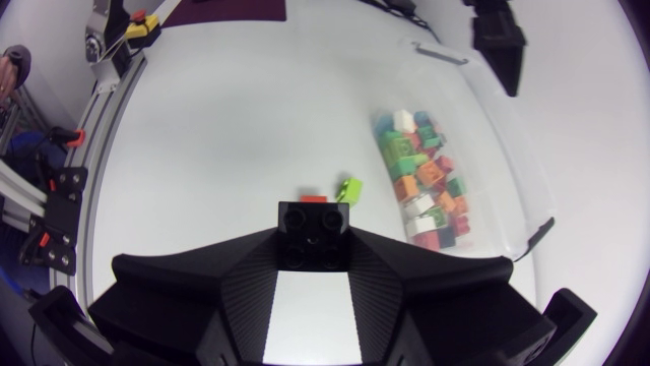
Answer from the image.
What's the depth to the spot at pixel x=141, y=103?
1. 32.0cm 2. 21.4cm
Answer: 1.
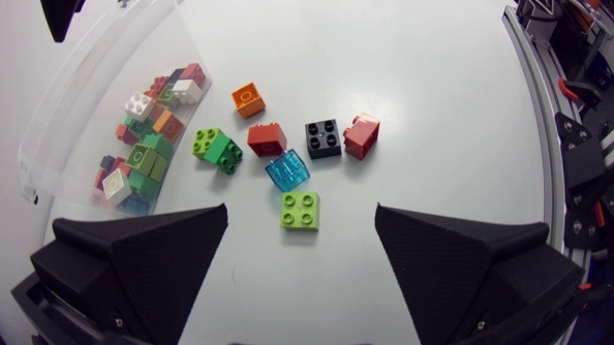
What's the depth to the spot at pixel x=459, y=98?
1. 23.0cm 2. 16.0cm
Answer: 1.
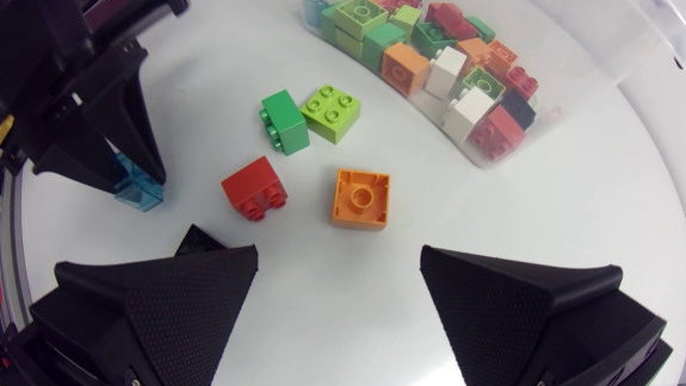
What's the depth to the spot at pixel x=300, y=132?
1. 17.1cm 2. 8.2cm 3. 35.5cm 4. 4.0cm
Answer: 1.
